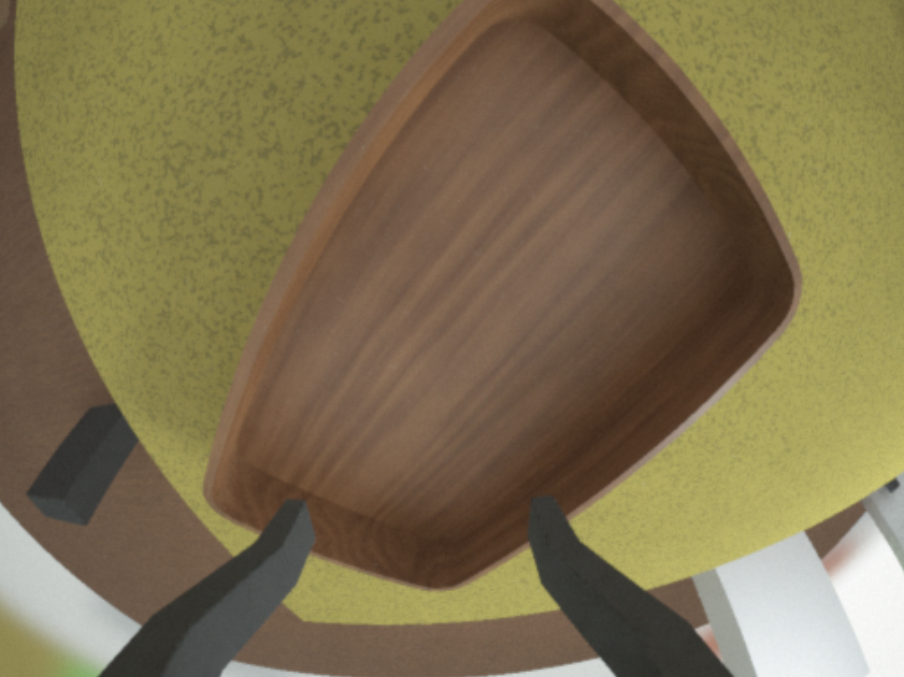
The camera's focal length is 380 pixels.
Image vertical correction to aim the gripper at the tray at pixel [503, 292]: up
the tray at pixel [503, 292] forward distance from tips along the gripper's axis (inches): 3
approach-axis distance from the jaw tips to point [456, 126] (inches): 2
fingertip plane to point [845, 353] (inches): 4
